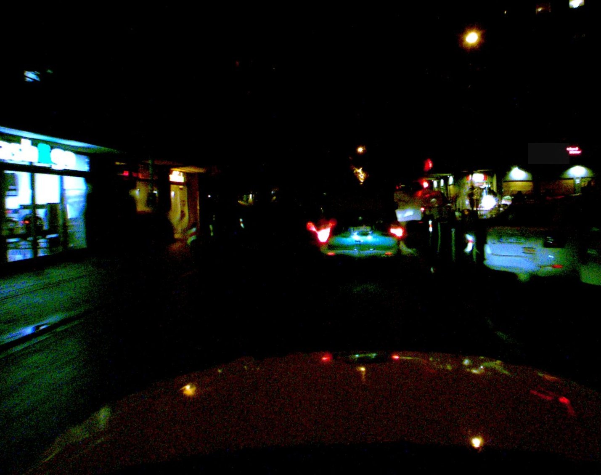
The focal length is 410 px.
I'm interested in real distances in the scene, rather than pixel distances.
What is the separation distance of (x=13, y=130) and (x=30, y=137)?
0.88 m

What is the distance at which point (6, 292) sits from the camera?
25.8 feet

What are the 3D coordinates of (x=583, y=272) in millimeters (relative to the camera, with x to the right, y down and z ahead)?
(2943, 379, 3950)

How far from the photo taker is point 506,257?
6.28 metres

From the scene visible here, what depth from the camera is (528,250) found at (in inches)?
236

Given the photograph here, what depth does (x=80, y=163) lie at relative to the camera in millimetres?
12626

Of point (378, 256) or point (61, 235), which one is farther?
point (61, 235)

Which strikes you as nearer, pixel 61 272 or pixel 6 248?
pixel 6 248

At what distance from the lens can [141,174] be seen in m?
15.4

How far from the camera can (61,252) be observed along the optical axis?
11.7 meters

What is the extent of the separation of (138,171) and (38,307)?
9.28 m

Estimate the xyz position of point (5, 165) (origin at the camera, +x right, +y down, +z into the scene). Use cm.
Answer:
(-646, -161, 987)

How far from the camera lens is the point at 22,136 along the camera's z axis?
384 inches

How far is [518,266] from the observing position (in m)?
6.08

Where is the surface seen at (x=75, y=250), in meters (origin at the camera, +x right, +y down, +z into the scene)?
(-6.18, 0.29, 12.38)

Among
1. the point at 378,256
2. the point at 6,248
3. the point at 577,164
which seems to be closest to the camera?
the point at 6,248

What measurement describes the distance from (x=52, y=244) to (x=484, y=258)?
1060 cm

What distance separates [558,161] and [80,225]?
29.9 metres

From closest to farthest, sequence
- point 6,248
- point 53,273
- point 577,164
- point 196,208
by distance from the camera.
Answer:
point 6,248
point 53,273
point 196,208
point 577,164

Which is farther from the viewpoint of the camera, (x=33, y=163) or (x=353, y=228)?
(x=33, y=163)

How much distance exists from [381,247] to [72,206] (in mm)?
8974

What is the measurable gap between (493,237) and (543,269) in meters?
1.34

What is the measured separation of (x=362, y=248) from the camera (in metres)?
8.69
